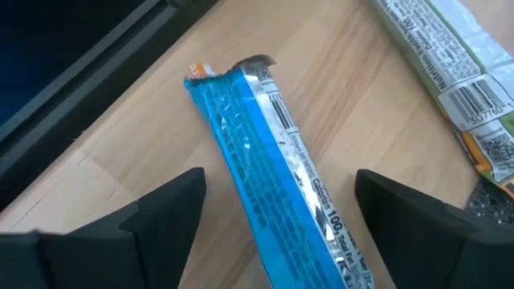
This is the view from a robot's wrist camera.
The horizontal and vertical correction to target the wrapper seen at (311, 255) is 6 mm right and 4 mm down.
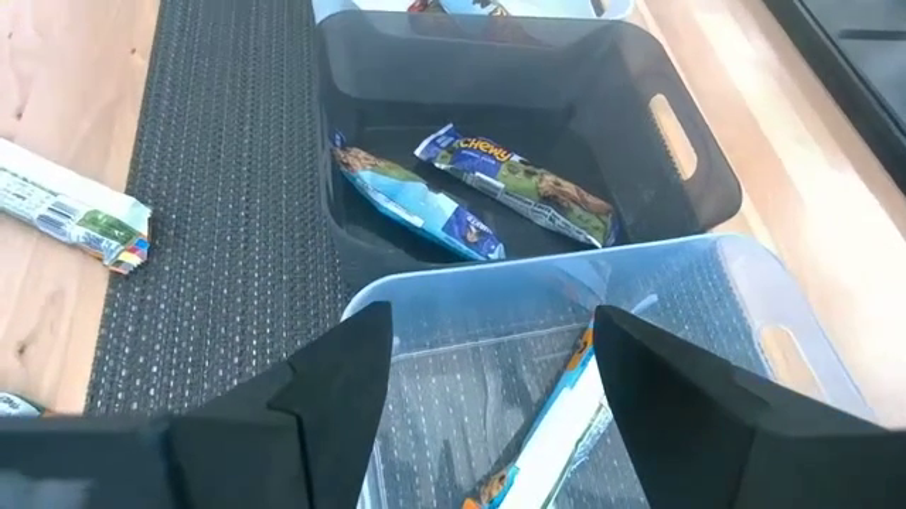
The horizontal and vertical correction to target the black tray seen at (552, 94) is 58 mm right and 49 mm up.
